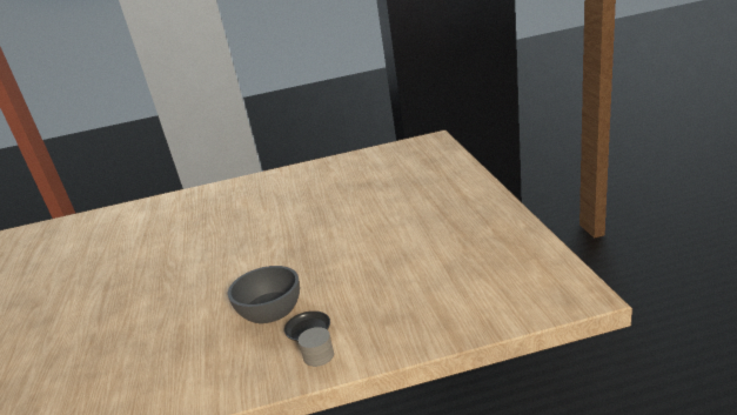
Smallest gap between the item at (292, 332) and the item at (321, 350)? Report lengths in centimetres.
0.5 centimetres.
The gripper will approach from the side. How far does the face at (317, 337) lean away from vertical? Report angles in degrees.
89°.
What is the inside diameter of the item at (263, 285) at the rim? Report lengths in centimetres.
8.8 centimetres.
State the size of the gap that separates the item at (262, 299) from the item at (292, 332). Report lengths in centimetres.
1.4 centimetres.
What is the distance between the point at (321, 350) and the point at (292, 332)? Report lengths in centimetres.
8.5 centimetres.
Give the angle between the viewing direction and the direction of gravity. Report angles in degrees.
64°.
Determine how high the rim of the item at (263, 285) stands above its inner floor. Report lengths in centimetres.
3.5 centimetres.
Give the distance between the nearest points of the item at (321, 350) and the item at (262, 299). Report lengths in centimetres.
7.2 centimetres.
